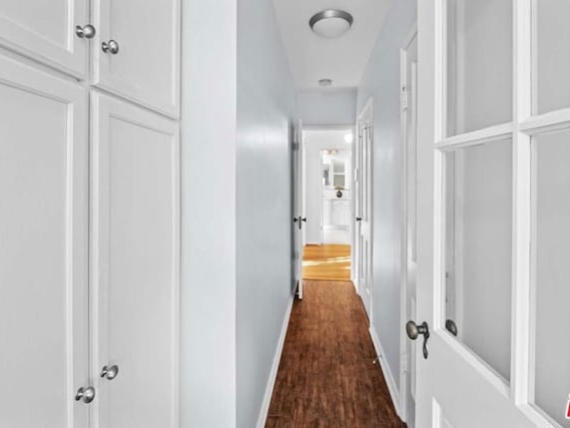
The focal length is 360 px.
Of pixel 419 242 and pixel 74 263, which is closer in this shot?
pixel 74 263

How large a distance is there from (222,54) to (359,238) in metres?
3.59

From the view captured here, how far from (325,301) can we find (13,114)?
3959 millimetres

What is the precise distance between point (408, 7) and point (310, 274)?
14.3 feet

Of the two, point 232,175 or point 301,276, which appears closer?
point 232,175

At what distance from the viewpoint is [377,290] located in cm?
297

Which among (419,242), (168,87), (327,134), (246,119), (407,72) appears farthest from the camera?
(327,134)

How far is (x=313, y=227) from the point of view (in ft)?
29.6

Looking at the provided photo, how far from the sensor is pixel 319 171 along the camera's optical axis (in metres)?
9.01

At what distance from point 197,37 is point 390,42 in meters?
1.57

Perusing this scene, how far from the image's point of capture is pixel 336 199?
9.48 metres

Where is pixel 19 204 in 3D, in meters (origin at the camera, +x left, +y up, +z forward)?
(0.48, 0.02, 0.66)

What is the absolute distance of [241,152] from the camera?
1.49 metres

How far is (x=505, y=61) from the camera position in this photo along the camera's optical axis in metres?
0.68

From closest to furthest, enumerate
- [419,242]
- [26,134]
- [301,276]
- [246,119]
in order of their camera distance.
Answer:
[26,134] < [419,242] < [246,119] < [301,276]

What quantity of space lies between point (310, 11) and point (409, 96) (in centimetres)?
117

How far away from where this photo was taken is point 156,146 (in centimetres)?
116

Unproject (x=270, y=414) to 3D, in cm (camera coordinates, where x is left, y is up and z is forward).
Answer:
(8, -116, 209)

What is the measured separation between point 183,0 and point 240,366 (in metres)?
1.42

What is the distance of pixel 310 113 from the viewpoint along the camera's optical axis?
488cm

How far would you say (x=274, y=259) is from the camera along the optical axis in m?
2.70

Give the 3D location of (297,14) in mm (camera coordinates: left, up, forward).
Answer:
(-91, 1476, 2670)

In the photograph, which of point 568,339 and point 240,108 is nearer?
point 568,339
